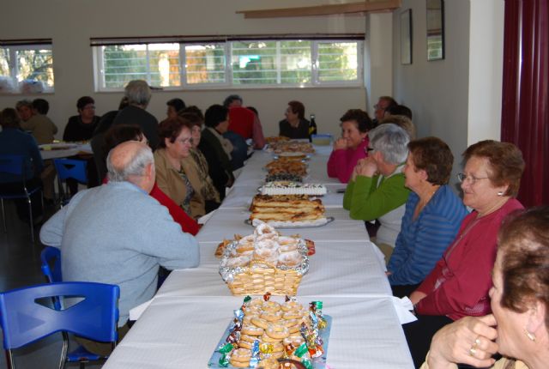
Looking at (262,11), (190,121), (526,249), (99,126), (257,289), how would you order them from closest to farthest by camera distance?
1. (526,249)
2. (257,289)
3. (190,121)
4. (99,126)
5. (262,11)

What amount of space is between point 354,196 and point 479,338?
2.06 meters

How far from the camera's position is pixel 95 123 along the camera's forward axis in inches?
321

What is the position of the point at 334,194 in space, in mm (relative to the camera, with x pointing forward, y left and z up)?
(4121, -388, -64)

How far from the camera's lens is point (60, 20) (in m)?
9.16

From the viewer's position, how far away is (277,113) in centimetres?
936

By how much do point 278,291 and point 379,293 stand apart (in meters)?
0.35

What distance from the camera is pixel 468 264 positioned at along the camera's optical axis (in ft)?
7.52

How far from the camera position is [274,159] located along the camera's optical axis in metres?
5.88

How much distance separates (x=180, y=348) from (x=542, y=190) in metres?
2.54

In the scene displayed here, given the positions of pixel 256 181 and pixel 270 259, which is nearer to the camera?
pixel 270 259

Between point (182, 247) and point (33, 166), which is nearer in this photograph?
point (182, 247)

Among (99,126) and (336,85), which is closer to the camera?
(99,126)

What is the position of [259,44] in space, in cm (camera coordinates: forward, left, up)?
(935, 22, 207)

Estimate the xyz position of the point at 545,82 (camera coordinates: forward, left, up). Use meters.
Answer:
(3.46, -1.48, 0.55)

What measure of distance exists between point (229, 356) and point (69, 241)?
3.48ft

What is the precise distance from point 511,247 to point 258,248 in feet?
3.98

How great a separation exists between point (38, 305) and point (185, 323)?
580 mm

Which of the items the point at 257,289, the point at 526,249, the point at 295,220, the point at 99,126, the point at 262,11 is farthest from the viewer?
the point at 262,11

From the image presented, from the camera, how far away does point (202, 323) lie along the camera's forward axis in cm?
191

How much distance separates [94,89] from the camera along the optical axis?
935 centimetres

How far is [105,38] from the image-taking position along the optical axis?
916cm

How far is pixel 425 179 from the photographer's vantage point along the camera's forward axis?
9.48 feet
